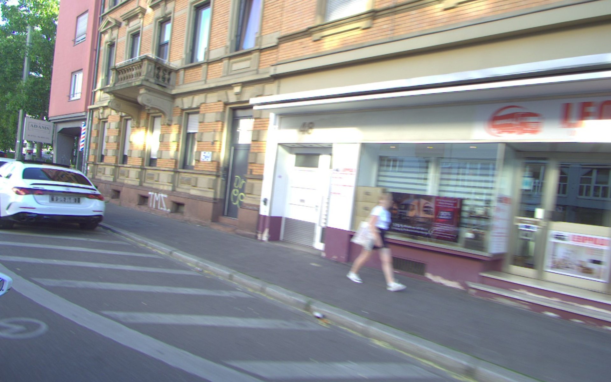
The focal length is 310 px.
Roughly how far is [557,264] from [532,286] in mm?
824

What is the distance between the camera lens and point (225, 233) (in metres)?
9.22

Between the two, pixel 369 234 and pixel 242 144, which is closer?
pixel 369 234

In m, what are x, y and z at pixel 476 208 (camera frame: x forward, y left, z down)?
(6.32, -3.42, 0.17)

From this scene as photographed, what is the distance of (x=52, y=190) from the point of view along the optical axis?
21.7 feet

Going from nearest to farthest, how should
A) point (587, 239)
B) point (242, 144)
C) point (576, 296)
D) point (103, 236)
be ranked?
point (576, 296) → point (587, 239) → point (103, 236) → point (242, 144)

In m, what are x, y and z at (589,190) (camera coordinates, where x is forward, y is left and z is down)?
(8.46, -7.62, -0.24)

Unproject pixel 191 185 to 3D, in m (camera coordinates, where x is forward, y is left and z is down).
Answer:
(10.98, 4.05, -0.48)

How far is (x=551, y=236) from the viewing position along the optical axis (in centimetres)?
554

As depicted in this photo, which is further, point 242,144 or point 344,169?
point 242,144

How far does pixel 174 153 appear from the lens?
37.1ft

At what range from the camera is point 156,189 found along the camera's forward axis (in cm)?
1192

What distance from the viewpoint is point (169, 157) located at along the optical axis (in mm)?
11545

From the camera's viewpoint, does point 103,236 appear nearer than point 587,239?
No

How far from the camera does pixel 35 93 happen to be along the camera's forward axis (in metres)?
23.3

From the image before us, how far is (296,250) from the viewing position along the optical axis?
7.69m

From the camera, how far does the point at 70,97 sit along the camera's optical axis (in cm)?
1753

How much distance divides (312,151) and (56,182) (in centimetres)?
594

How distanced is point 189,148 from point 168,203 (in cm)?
206

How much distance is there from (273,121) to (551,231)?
6.55 m

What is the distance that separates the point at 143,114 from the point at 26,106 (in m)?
16.9

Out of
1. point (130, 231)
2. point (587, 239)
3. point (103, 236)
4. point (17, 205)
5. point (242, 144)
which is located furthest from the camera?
point (242, 144)

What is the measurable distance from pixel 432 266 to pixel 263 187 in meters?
4.70
